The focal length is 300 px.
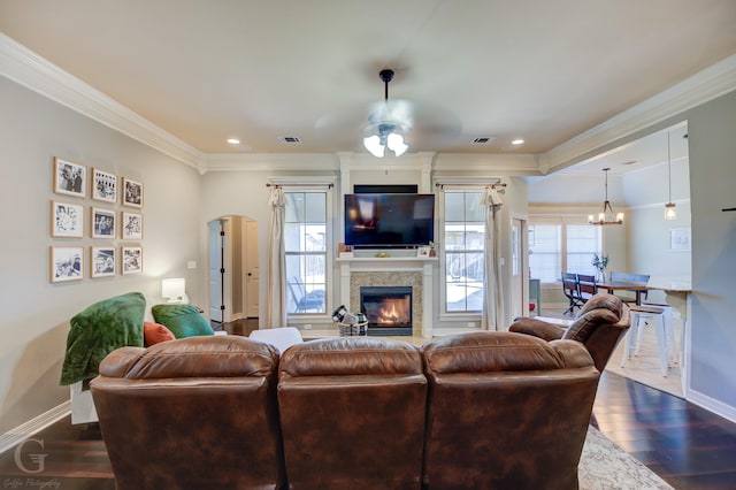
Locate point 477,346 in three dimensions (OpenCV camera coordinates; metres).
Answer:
(0.48, 0.45, 1.34)

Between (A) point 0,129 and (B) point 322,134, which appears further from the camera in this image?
(B) point 322,134

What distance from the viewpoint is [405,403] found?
1.22 meters

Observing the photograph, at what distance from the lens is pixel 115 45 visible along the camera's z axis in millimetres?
2203

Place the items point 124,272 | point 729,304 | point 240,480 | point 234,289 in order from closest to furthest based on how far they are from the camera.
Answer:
point 240,480, point 729,304, point 124,272, point 234,289

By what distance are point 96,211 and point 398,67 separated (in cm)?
310

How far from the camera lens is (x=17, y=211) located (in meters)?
2.28

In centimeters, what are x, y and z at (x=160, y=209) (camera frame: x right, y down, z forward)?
(-265, -45, 388)

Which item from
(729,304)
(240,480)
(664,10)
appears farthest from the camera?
(729,304)

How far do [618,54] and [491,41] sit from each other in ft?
3.41

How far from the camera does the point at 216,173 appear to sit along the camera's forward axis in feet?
15.8

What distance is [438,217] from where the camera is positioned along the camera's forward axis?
4.83 meters

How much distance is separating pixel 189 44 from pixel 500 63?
2.37m

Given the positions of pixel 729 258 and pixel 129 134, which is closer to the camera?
pixel 729 258

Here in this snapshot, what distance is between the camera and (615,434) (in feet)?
7.46

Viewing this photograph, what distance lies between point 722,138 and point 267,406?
3962 mm

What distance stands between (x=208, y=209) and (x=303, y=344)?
13.9ft

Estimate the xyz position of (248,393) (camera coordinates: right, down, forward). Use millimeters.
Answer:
(-463, 579, 1181)

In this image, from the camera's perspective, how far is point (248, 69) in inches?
98.9

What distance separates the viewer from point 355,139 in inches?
163

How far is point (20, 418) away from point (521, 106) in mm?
5112

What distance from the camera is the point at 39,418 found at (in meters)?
2.40

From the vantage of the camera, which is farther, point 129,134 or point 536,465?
point 129,134
